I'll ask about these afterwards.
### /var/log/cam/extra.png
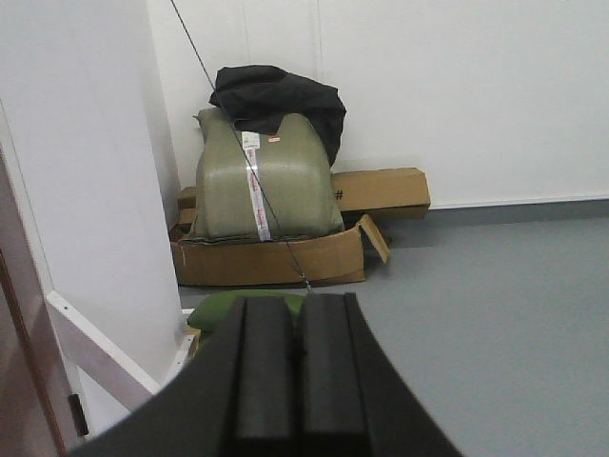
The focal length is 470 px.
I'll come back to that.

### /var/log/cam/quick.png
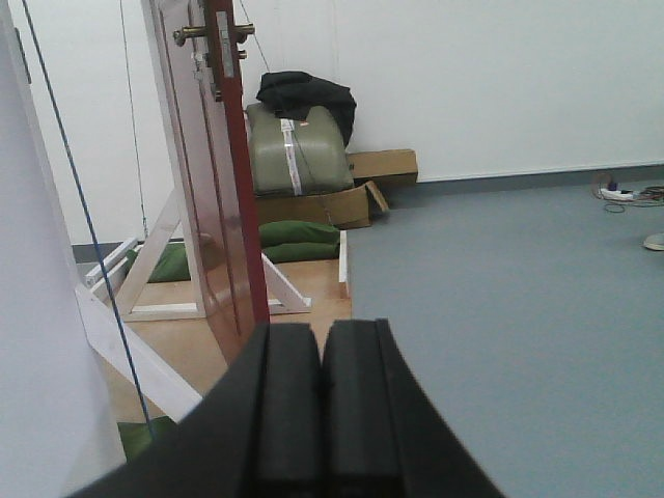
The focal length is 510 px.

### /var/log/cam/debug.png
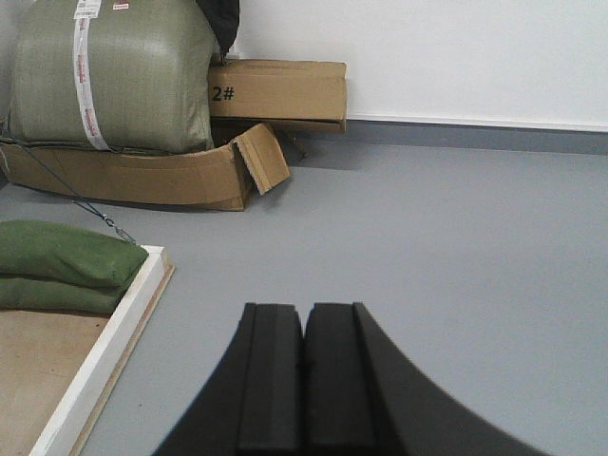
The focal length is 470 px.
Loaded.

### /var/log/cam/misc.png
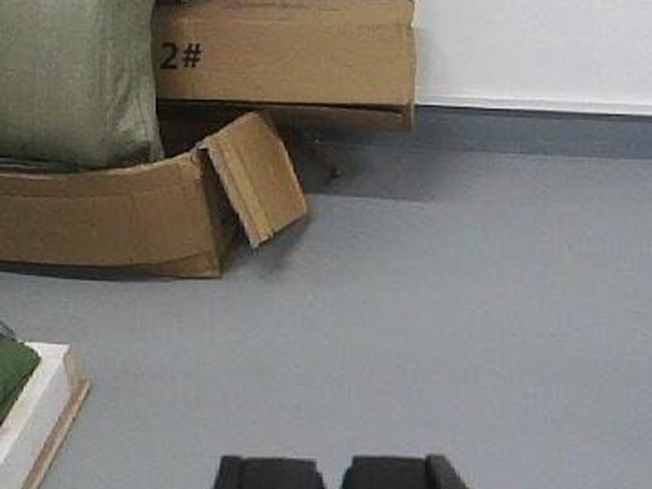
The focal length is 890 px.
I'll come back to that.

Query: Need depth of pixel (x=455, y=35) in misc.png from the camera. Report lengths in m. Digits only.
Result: 2.0
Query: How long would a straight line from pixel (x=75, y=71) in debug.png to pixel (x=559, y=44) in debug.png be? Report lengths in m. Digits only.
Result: 1.7
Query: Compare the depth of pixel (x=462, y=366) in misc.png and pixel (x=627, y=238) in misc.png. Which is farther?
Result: pixel (x=627, y=238) in misc.png
